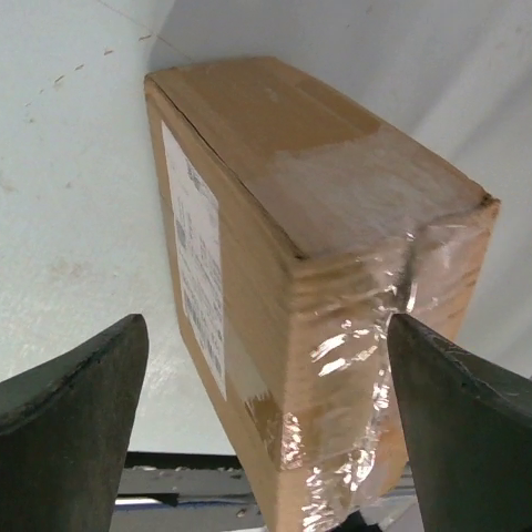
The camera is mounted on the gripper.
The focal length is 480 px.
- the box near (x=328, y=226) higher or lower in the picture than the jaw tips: Higher.
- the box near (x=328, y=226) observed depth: 14 cm.
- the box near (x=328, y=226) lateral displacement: 2 cm right.
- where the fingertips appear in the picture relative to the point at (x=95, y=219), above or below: Below.
